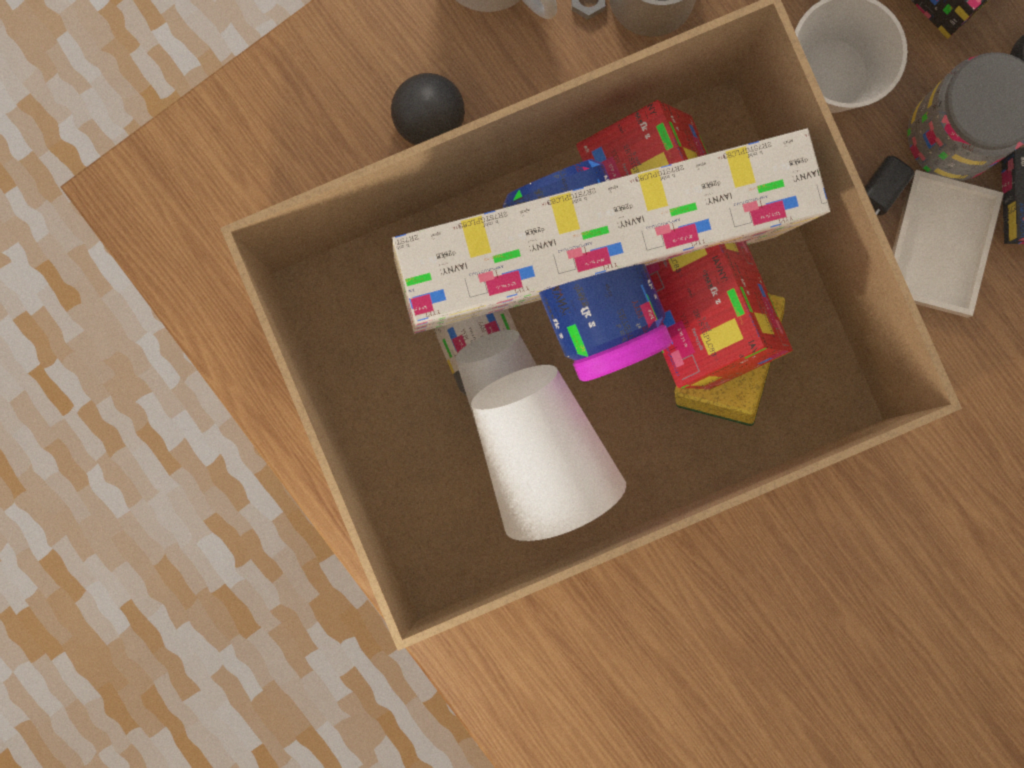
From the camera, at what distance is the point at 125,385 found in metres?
2.020

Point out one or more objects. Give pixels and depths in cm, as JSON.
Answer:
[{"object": "tray", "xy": [945, 241], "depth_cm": 142.5}, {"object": "charger", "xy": [887, 183], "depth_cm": 140.2}]

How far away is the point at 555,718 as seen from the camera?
4.604 ft

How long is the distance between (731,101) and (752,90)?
0.158 ft

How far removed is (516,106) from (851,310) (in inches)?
12.66

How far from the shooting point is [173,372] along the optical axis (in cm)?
202.2

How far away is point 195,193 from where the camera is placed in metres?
1.429

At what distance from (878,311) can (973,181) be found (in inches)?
8.13

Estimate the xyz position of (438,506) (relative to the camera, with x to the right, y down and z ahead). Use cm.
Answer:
(-5.6, 9.4, 141.1)

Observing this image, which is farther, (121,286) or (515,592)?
(121,286)

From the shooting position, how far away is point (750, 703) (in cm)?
140.4

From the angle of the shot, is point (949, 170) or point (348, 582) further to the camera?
point (348, 582)

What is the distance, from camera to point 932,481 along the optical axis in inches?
55.75

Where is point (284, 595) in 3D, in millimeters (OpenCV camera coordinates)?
(-249, 231, 2006)

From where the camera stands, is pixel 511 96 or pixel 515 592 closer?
pixel 515 592

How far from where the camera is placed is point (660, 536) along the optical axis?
3.915ft

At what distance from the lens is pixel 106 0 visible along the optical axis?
2049 mm

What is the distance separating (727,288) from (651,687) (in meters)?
0.343
